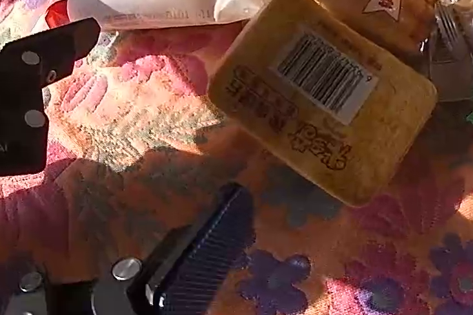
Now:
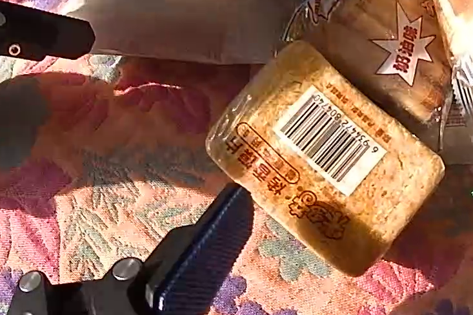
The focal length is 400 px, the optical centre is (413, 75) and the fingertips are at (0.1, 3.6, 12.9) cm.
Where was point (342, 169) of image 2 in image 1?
[339, 99]
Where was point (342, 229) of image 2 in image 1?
[344, 158]
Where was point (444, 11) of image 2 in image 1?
out of view
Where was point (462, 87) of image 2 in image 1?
[445, 21]
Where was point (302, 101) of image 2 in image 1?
[296, 40]
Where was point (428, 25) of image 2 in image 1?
out of view
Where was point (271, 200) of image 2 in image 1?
[273, 139]
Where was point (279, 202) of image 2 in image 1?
[281, 140]
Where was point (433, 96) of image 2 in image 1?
[419, 30]
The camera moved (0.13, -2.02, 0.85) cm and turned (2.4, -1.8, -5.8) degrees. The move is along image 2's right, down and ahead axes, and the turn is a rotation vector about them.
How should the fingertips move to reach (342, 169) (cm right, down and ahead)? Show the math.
Same point in image 1: (339, 99)
Lens distortion: small
Without the rotation = (339, 99) rotated by (-2.4, 1.8, 5.8) degrees = (349, 109)
Parallax in y = 109 - 169 = -60 px
Pixels from centre = 109 - 75 = 34 px
Depth = (focal length * move down - pixels from centre * move ahead) / parallax = (400 * (-2.02) - 34 * 0.85) / (-60) = (-808 - 28.9) / (-60) = -836.9 / (-60) = 13.9 cm
Right of the camera = (x - centre x) * depth / focal length = (342 - 413) * 13.9 / 400 = -2.5 cm
Down from the camera = (y - centre y) * depth / focal length = (169 - 75) * 13.9 / 400 = 3.3 cm
From the fingertips = (right, down, depth) - fingertips = (-2.5, 3.3, 13.9) - (0.1, 3.6, 12.9) = (-2.6, -0.3, 1.0) cm
Would the fingertips close on that exact spot? maybe
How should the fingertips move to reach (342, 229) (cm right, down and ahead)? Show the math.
Same point in image 1: (344, 158)
Lens distortion: too large to triangulate
Depth ≈ 12.9 cm
Right of the camera ≈ -2.4 cm
Down from the camera ≈ 5.3 cm
From the fingertips = (right, down, depth) - fingertips = (-2.4, 5.3, 12.9) - (0.1, 3.6, 12.9) = (-2.5, 1.7, 0.0) cm
Would the fingertips close on that exact spot? maybe
